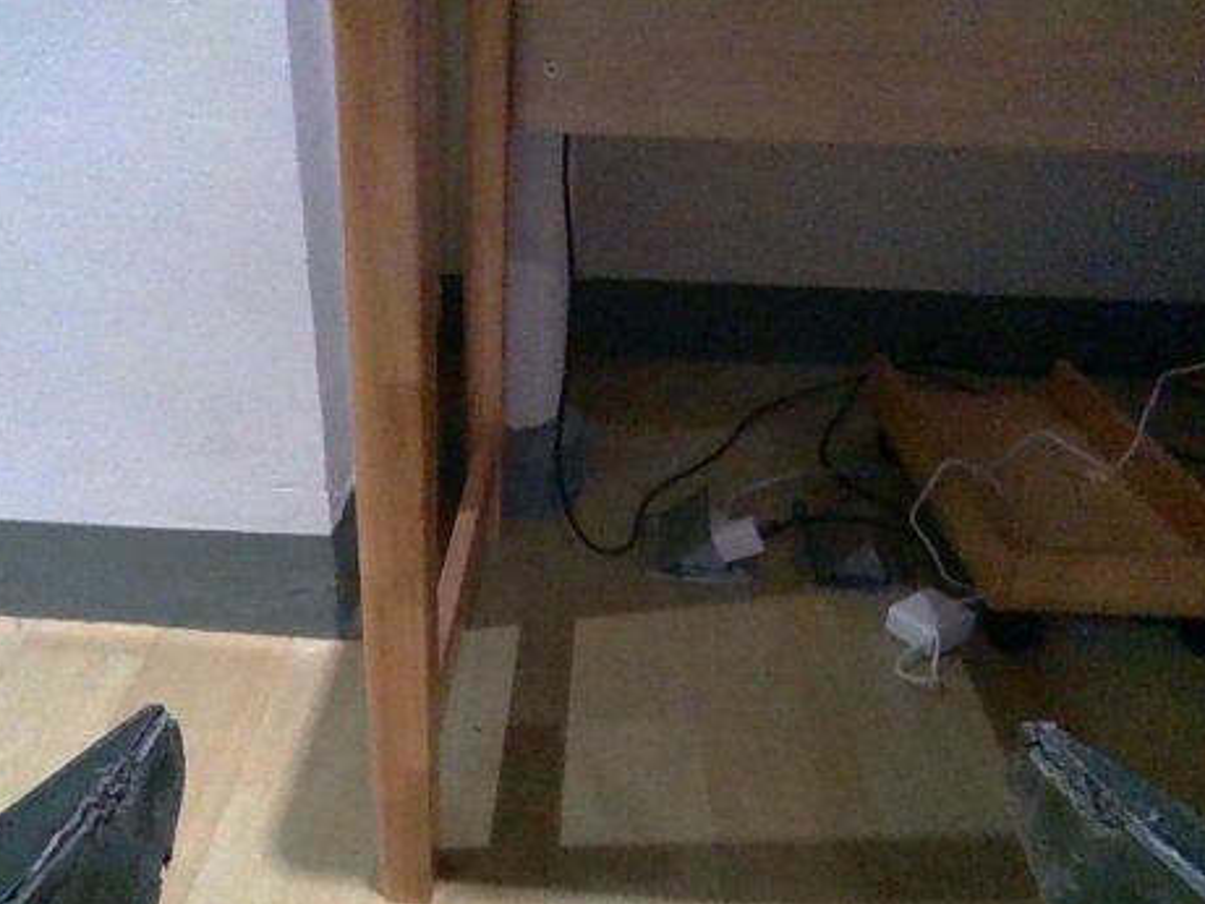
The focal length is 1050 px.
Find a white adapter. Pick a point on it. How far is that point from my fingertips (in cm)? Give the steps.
Where the fingertips would meet: pixel (592, 754), depth ≈ 10.2 cm
White adapter: pixel (929, 617), depth ≈ 93.5 cm
Ahead = object depth − fingertip depth = 93.5 − 10.2 = 83.3 cm
Right of the fingertips ≈ 37.6 cm
Down from the fingertips ≈ 5.3 cm
Distance = √(ahead² + right² + down²) = √(83.3² + 37.6² + 5.3²) = 91.5 cm
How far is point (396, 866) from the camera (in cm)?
65.6
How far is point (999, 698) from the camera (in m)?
0.884
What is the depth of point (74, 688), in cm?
87.8
